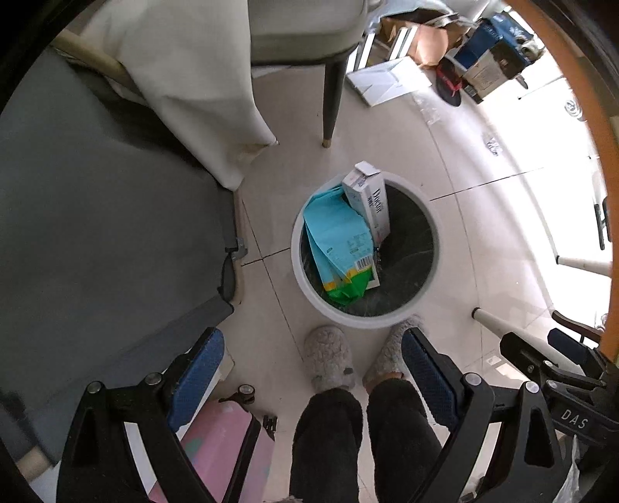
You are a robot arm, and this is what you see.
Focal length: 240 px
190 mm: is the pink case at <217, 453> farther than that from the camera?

yes

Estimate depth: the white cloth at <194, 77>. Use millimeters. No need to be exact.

191 mm

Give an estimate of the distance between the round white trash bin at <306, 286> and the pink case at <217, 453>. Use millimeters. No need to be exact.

450 mm

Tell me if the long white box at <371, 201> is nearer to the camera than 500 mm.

yes

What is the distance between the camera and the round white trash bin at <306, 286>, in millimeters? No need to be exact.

365 mm

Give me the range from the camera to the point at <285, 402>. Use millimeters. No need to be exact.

675 mm

